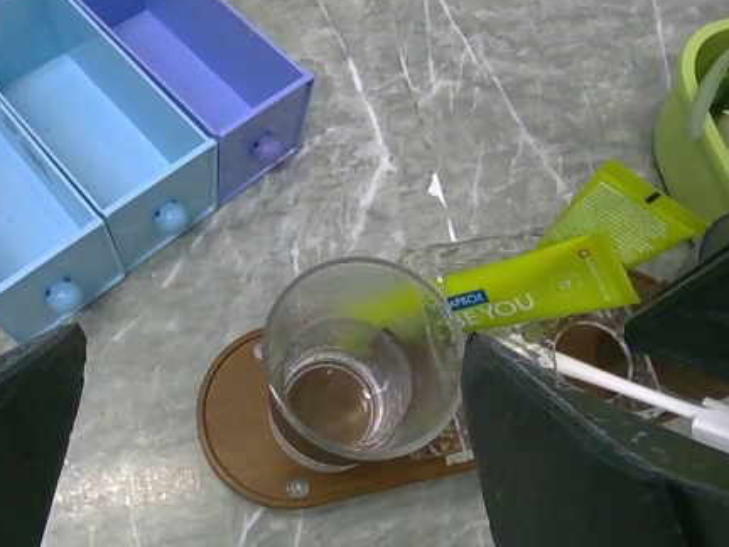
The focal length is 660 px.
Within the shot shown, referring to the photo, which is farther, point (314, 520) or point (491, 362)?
point (314, 520)

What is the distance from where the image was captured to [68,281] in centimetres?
34.3

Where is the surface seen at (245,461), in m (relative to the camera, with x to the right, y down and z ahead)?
(-0.063, 0.099, 0.344)

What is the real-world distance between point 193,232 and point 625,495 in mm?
372

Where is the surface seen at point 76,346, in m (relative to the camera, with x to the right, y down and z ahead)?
(-0.064, 0.016, 0.140)

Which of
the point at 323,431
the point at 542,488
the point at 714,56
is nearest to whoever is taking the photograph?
the point at 542,488

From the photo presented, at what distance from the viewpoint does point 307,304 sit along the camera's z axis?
0.288 m

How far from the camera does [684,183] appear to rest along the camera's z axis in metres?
0.471

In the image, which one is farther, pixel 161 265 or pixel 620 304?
pixel 161 265

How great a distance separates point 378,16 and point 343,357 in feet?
1.011

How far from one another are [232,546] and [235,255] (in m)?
0.172

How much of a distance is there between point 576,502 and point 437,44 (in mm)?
482

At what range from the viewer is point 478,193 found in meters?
0.473

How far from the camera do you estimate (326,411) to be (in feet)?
1.160

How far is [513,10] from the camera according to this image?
1.819 ft

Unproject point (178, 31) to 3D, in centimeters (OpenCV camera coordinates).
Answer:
(-13.6, -17.7, 46.8)

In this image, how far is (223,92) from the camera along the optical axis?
463mm

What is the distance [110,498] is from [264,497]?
0.085 metres

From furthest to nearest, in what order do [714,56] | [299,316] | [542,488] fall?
[714,56], [299,316], [542,488]

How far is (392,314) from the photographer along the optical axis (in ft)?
0.987

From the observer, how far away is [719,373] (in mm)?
265

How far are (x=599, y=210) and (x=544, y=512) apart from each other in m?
0.202

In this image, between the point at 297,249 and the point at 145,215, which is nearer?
the point at 145,215
